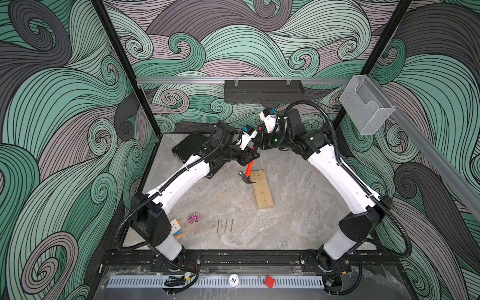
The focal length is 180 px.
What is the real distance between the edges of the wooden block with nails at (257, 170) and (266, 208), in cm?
20.4
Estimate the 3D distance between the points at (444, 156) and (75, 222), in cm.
126.8
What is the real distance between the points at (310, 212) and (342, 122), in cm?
62.5
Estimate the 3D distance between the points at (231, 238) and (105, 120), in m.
0.75
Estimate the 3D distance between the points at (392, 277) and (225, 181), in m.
0.79
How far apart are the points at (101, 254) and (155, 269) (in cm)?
23.9
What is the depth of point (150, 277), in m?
0.71
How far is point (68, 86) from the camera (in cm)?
60.7
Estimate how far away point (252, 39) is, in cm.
82.9
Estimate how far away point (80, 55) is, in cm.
65.5
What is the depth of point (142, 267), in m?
0.74
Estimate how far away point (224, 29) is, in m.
0.81
